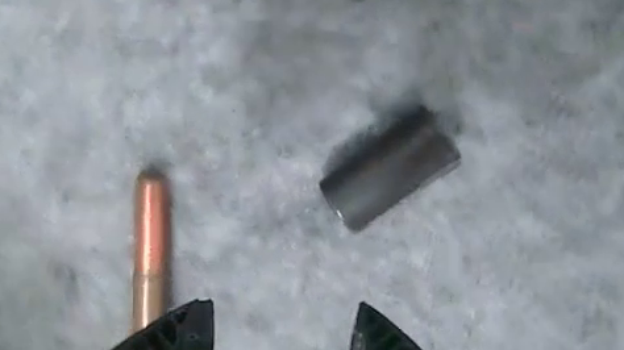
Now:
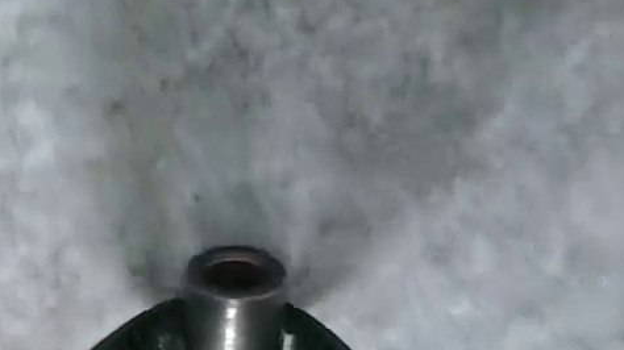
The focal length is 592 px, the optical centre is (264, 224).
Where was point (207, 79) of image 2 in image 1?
[420, 0]
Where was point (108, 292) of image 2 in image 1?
[286, 144]
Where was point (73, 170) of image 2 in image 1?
[304, 40]
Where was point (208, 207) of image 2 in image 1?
[383, 95]
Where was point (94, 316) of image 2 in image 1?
[267, 160]
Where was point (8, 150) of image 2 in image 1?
[268, 13]
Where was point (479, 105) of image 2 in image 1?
[590, 71]
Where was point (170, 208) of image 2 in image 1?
[357, 88]
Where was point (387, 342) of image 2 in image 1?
[468, 246]
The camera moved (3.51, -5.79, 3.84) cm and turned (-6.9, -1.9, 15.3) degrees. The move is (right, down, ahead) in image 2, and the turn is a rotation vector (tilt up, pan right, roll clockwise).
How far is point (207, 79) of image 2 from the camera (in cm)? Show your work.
Same point in image 1: (420, 0)
Lens distortion: small
Corrected for the turn = (420, 0) rotated by (6.9, 1.9, -15.3) degrees = (372, -126)
Shift in y = -126 - 79 = -205 px
Pixels from centre = -126 - 224 = -350 px
Depth = (focal length × move down - pixels from centre × move ahead) / shift = (592 × (-5.79) - (-350) × 3.84) / (-205) = (-3427.68 - (-1344)) / (-205) = -2083.68 / (-205) = 10.2 cm
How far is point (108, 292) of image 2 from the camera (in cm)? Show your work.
Same point in image 1: (286, 144)
Lens distortion: small
Corrected for the turn = (286, 144) rotated by (6.9, 1.9, -15.3) degrees = (274, 65)
Shift in y = 65 - 292 = -227 px
Pixels from centre = 65 - 224 = -159 px
Depth = (focal length × move down - pixels from centre × move ahead) / shift = (592 × (-5.79) - (-159) × 3.84) / (-227) = (-3427.68 - (-610.56)) / (-227) = -2817.12 / (-227) = 12.4 cm
